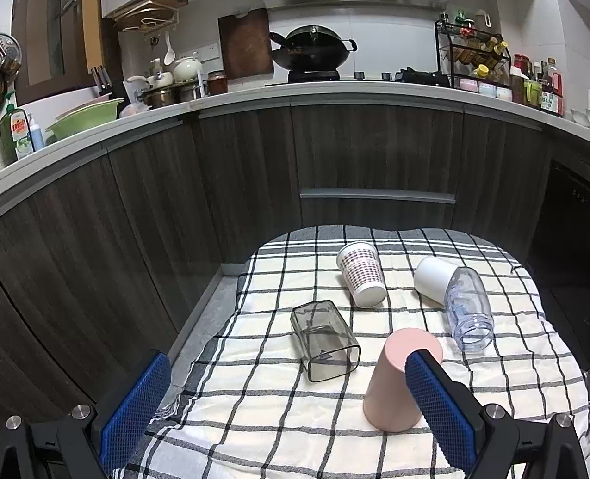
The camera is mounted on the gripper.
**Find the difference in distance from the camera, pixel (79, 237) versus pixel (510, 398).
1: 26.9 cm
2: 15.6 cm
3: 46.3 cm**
1: 26.9 cm

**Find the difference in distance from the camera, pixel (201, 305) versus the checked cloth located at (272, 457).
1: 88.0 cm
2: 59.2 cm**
1: 88.0 cm

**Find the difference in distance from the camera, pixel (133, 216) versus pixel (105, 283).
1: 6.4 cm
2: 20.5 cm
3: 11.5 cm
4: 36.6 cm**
3: 11.5 cm

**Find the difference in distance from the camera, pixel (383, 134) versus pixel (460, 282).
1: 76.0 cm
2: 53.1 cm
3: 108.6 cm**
2: 53.1 cm

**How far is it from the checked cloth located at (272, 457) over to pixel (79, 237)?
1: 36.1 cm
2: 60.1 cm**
2: 60.1 cm

